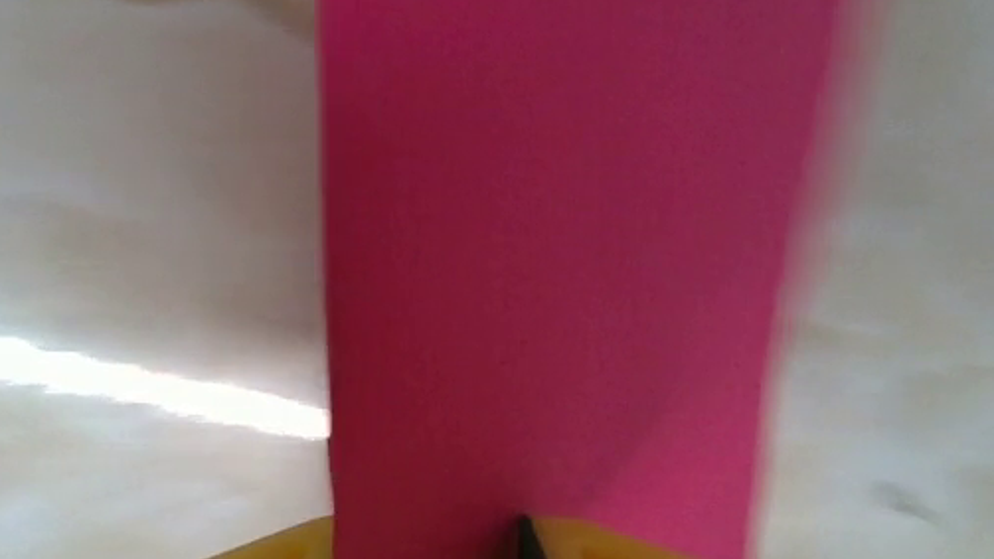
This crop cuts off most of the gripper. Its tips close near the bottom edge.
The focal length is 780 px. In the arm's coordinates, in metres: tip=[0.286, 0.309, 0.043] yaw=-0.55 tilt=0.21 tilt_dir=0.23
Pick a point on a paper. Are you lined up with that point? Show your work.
Paper: pixel (578, 170)
Spot straight below the gripper: (431, 492)
Offset right in the image: about 0.023 m
Offset up in the image: about 0.040 m
Image right, in the arm's axes = (cos(yaw), sin(yaw)) = (cos(-0.55), sin(-0.55)) = (0.853, -0.523)
Image up, in the arm's axes = (-sin(yaw), cos(yaw)) = (0.523, 0.853)
Move = offset right * image right + offset up * image up = 0.023 * (0.853, -0.523) + 0.040 * (0.523, 0.853) = (0.041, 0.022) m
New position = tip + move = (0.286, 0.309) + (0.041, 0.022) = (0.327, 0.331) m
Length of the move = sqrt(0.041^2 + 0.022^2) = 0.047 m
Lined up (within 0.02 m)? 0.047 >= 0.02, so no
